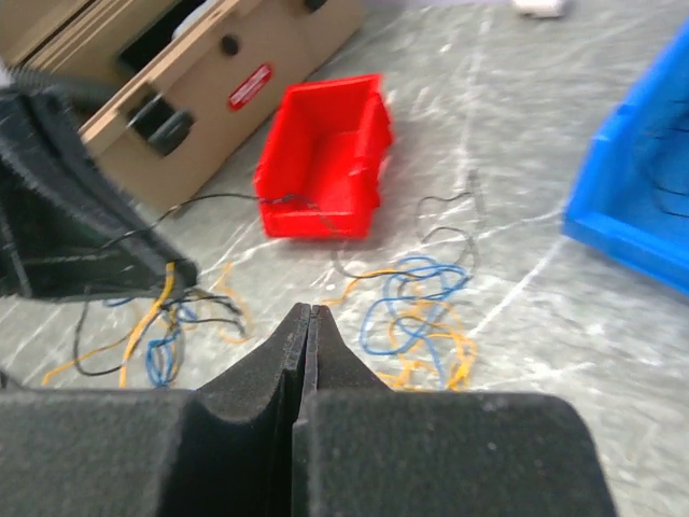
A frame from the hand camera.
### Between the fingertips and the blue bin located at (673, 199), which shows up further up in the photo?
In the photo, the blue bin located at (673, 199) appears further up.

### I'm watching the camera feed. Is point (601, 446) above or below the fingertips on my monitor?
Point (601, 446) appears below the fingertips in the shot.

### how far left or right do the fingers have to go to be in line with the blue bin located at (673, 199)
I'd say 306 mm right.

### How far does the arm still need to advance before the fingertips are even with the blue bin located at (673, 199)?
Close to 217 mm.

